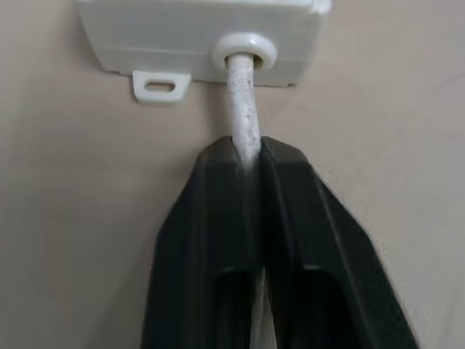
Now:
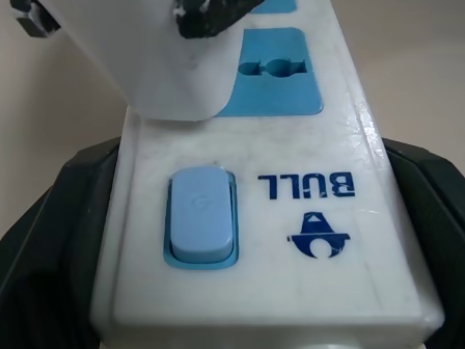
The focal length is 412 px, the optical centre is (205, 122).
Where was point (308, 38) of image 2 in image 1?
out of view
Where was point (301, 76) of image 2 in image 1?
out of view
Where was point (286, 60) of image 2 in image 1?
out of view
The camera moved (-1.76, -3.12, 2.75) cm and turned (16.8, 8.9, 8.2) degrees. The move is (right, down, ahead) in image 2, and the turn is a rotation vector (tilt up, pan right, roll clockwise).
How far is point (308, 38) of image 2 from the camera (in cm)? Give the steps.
Same point in image 1: out of view, so can't triangulate
Depth ≈ 10.7 cm
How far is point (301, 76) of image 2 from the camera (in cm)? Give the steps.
Same point in image 1: out of view, so can't triangulate
Depth ≈ 9.7 cm
